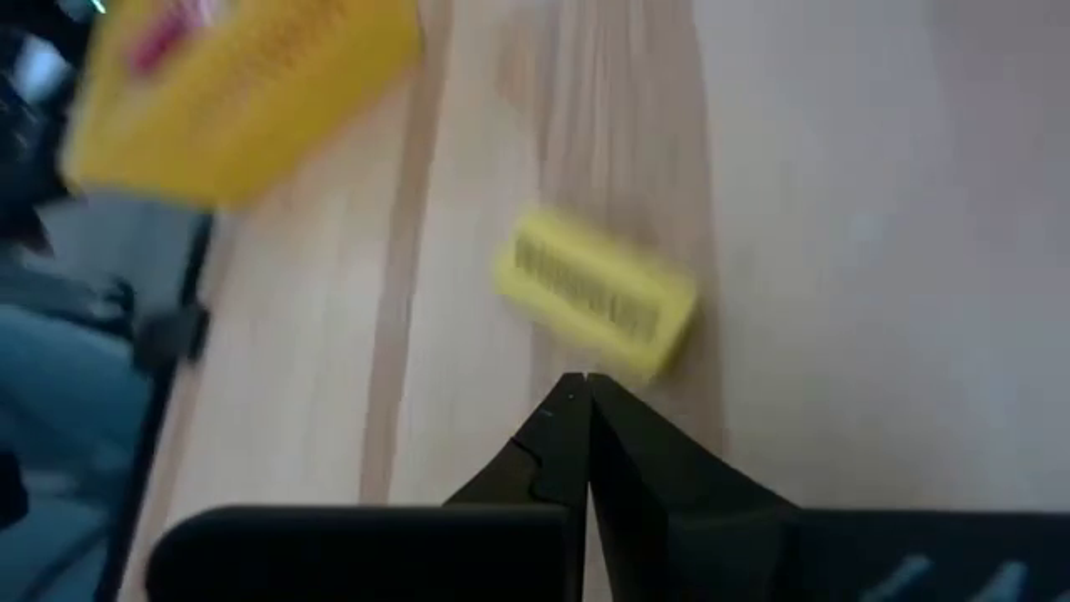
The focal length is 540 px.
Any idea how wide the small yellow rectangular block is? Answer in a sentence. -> I'd put it at 2.3 cm.
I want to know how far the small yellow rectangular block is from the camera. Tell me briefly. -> Around 11.4 cm.
